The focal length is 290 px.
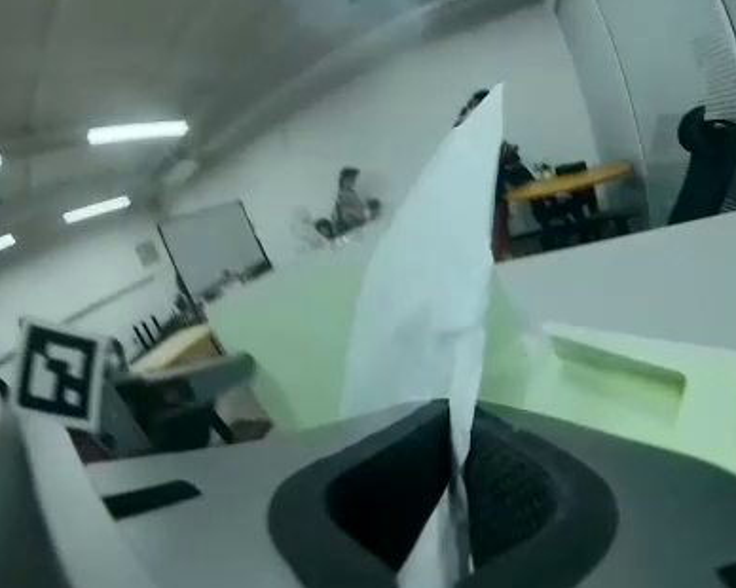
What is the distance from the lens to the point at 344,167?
3454 mm

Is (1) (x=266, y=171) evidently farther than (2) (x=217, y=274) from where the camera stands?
Yes

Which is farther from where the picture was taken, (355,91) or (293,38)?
(355,91)

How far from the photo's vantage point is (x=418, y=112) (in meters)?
2.825

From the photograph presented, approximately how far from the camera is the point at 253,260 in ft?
12.597

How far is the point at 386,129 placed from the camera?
309.8cm

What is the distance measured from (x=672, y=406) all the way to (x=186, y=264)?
12.509 ft

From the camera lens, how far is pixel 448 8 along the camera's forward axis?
1889 millimetres

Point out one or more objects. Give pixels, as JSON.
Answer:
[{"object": "sheet", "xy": [437, 275]}]

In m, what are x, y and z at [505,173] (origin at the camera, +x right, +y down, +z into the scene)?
(1.344, -1.221, 2.486)

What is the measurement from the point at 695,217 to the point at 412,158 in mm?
2941

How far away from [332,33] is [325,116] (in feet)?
3.467

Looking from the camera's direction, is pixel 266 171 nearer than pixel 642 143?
No

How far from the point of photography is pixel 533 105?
2144 millimetres

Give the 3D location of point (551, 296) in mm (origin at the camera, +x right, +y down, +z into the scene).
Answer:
(345, 12, 474)

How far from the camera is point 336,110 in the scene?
330.6cm

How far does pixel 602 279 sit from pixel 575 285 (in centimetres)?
5.5

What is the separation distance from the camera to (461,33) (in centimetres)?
219.6
